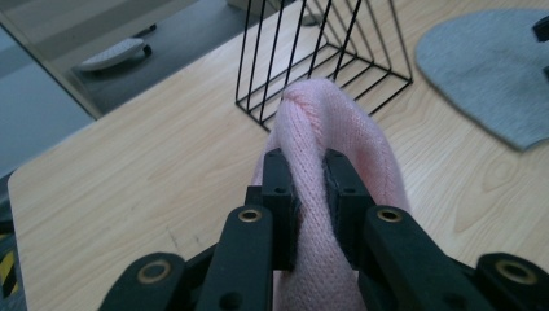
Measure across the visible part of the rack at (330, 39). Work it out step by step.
Actual size ≈ 26.3 cm
Edges: (238, 70), (403, 43)
Size in the image = sqrt((403 - 238)^2 + (70 - 43)^2) = 167 px
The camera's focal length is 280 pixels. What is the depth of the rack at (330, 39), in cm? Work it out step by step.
Depth = focal length * actual size / size in the image = 280 * 26.3 / 167 = 44.1 cm
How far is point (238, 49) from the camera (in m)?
0.51
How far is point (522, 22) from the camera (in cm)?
40.2
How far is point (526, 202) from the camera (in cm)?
25.5
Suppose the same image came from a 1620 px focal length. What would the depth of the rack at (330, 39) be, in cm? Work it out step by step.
Depth = focal length * actual size / size in the image = 1620 * 26.3 / 167 = 255.1 cm
